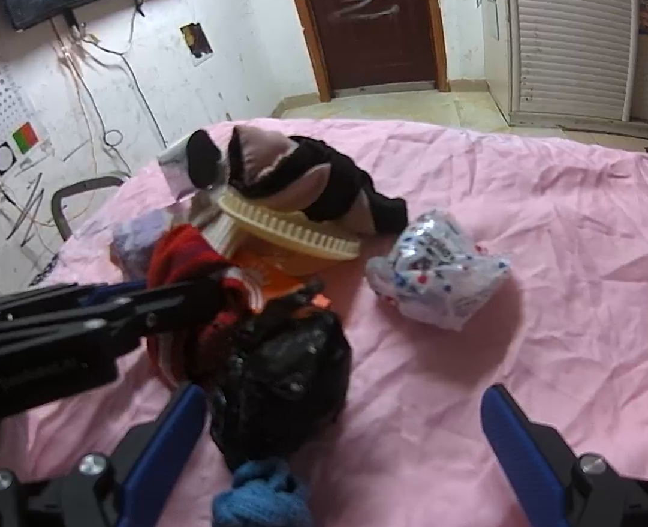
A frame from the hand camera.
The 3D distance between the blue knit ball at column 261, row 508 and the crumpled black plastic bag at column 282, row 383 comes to 41 mm.
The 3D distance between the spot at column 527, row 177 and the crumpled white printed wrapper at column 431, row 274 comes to 135 mm.
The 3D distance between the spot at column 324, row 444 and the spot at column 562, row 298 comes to 127 mm.
